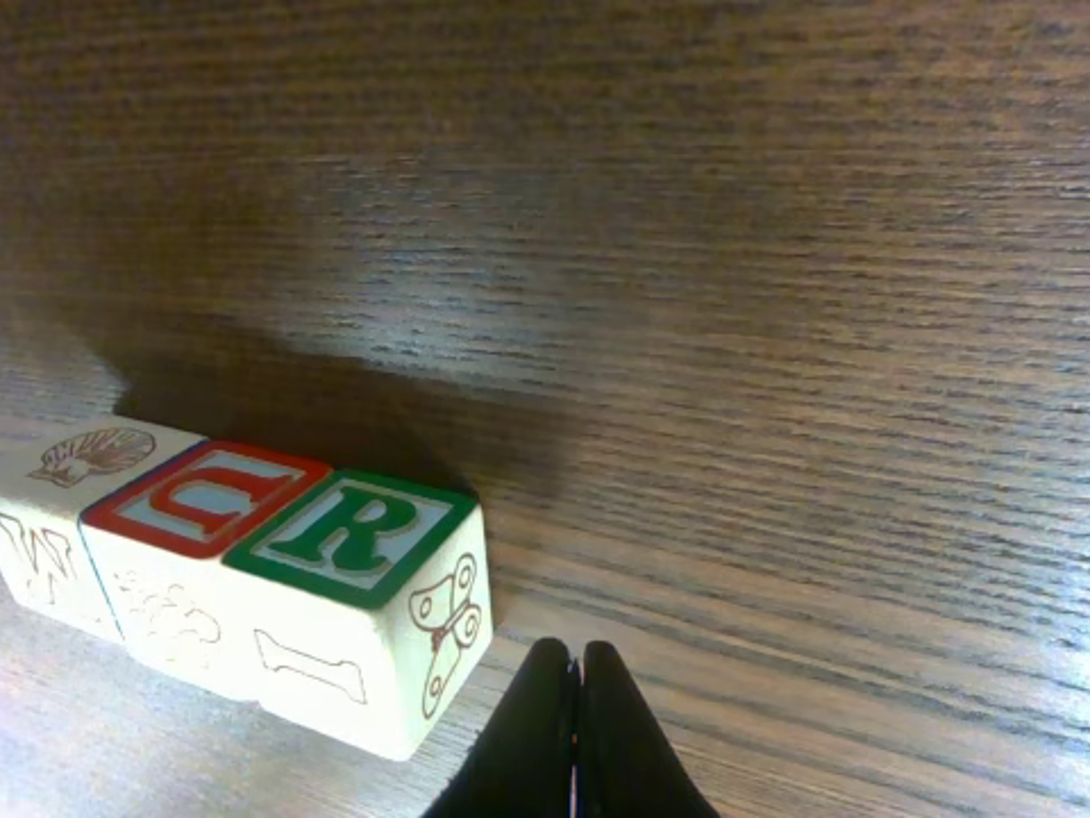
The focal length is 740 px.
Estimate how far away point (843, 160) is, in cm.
8.1
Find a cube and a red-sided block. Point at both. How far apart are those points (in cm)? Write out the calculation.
Cube: pixel (35, 489), depth ≈ 12.6 cm
Red-sided block: pixel (200, 501), depth ≈ 12.1 cm
Offset in the image plane ≈ 3.1 cm
Depth offset = 12.6 - 12.1 = 0.5 cm
Distance = √(offset in the image plane² + depth offset²) = √(3.1² + 0.5²) = 3.1 cm
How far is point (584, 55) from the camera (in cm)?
8.7
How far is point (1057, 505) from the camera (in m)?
0.09
